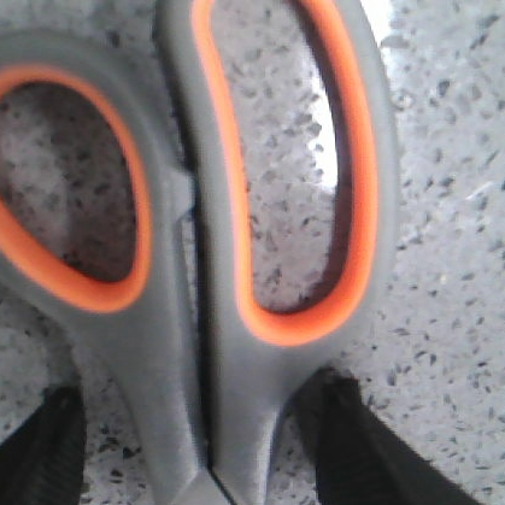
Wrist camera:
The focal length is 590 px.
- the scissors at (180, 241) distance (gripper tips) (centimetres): 3.9
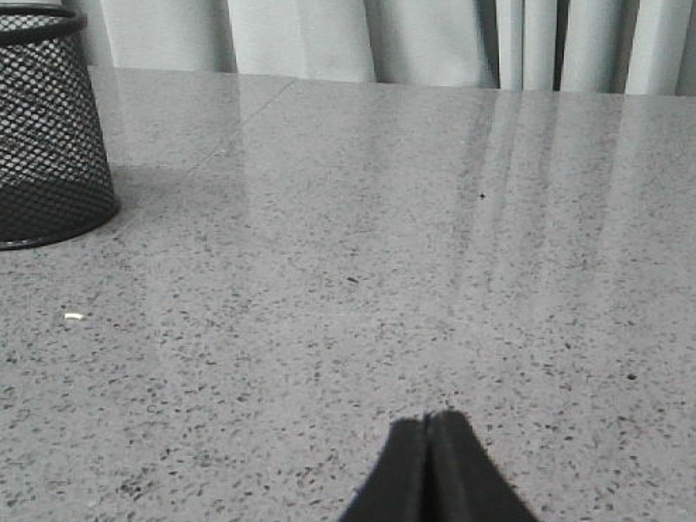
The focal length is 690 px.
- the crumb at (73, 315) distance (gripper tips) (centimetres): 21.7
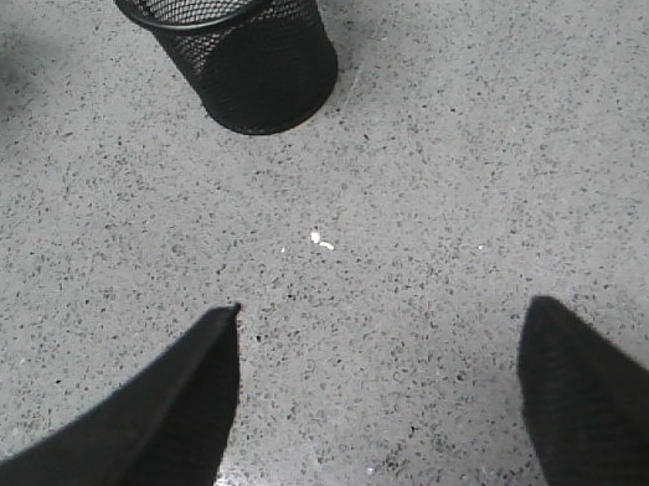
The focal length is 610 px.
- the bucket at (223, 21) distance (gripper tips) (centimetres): 18.1
